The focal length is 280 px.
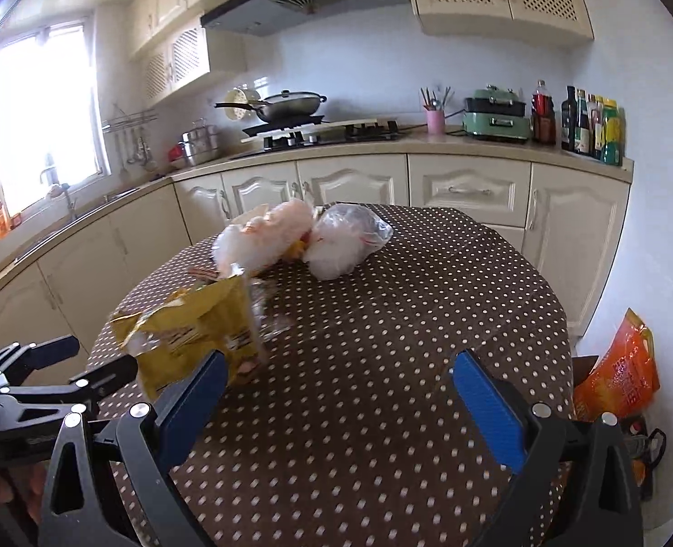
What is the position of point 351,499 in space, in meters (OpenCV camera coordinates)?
(0.008, 0.122, 0.115)

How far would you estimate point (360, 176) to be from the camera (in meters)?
0.91

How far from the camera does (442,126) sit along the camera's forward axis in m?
1.05

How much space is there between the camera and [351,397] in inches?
6.98

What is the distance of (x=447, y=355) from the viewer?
0.20 metres

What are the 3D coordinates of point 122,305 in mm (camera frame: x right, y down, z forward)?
(-321, 48, 328)

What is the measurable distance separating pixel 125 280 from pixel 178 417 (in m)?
1.41

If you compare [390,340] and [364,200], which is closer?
[390,340]

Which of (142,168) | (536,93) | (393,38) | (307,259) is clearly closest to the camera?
(307,259)

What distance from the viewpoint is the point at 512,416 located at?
65mm

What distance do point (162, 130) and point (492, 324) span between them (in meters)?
2.29

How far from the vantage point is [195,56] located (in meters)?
1.10

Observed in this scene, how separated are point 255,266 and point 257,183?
3.000 ft

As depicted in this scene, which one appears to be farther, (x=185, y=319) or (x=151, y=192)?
(x=151, y=192)

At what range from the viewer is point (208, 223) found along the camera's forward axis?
1.34m

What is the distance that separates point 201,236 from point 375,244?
4.518ft

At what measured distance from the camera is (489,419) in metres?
0.08

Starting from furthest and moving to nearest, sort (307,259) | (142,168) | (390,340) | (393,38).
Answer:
(142,168) → (393,38) → (307,259) → (390,340)

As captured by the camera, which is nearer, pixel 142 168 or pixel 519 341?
pixel 519 341

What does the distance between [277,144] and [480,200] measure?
927 mm

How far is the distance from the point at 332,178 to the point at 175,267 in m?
0.69

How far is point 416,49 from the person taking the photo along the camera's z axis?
997 millimetres

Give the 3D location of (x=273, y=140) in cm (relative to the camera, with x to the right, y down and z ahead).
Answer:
(-30.2, -63.3, 120.3)
